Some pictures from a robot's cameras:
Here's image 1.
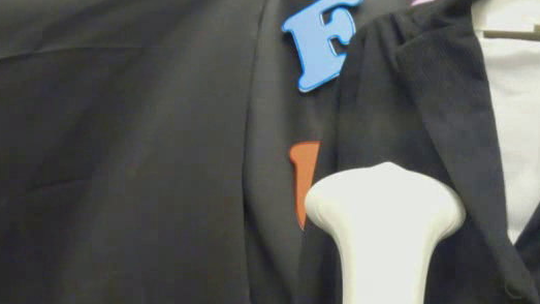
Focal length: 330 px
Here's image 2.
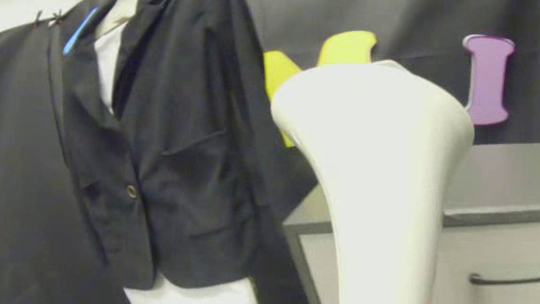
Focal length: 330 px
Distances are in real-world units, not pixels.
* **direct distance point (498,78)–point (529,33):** 13.9 centimetres
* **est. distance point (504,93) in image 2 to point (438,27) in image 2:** 19.0 centimetres
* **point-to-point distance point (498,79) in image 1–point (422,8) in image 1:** 10.1 centimetres
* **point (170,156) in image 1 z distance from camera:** 76.3 centimetres
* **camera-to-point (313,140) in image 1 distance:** 82.9 centimetres
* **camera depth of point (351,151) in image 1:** 28.2 centimetres
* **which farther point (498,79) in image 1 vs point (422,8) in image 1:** point (422,8) in image 1
